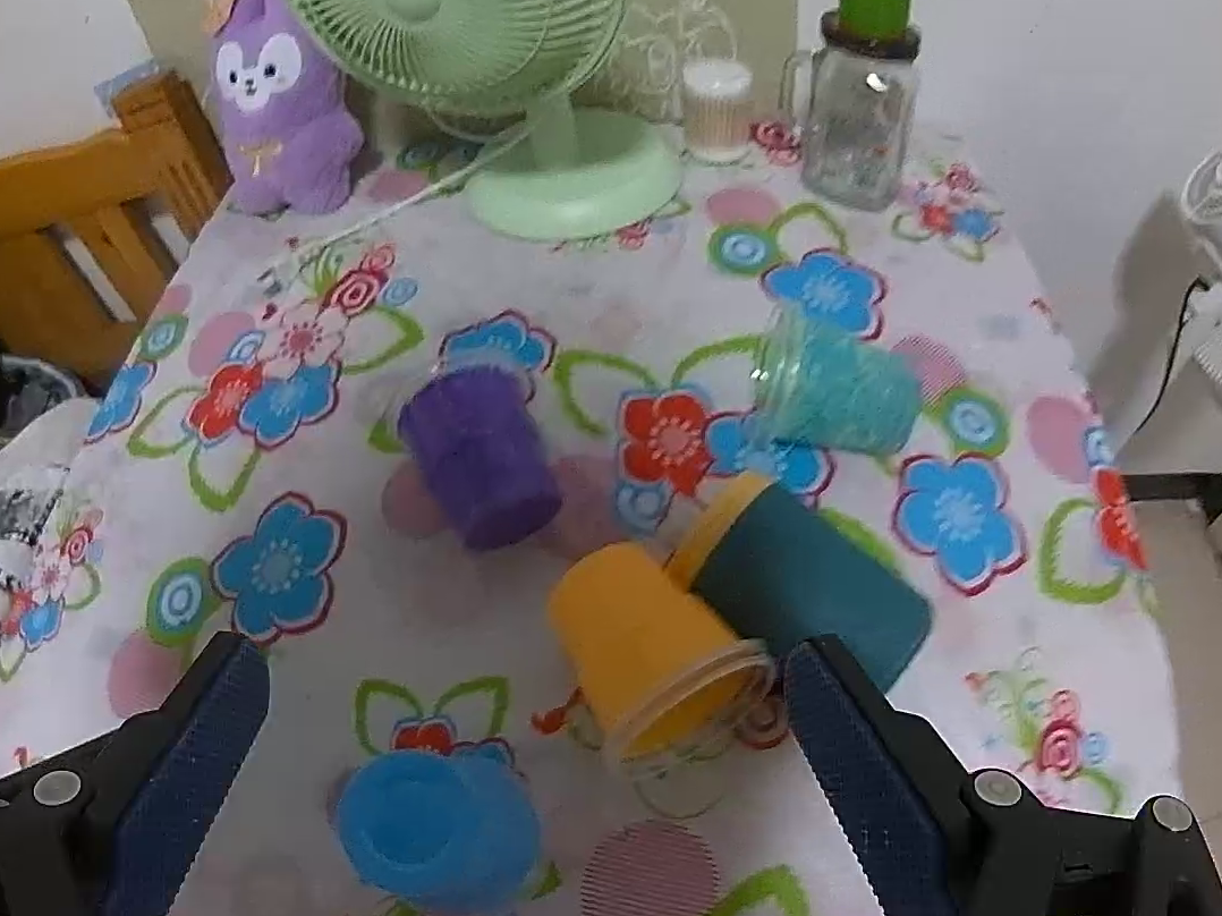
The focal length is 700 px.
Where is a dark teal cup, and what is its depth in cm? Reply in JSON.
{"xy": [815, 583], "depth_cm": 26.1}
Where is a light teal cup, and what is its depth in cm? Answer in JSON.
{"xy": [838, 390], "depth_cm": 31.2}
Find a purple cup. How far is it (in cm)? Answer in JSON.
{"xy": [481, 458], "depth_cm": 32.5}
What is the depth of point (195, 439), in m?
0.446
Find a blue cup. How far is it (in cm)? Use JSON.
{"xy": [438, 832], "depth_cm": 20.9}
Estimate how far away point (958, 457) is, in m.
0.338
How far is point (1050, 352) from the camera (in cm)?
36.5
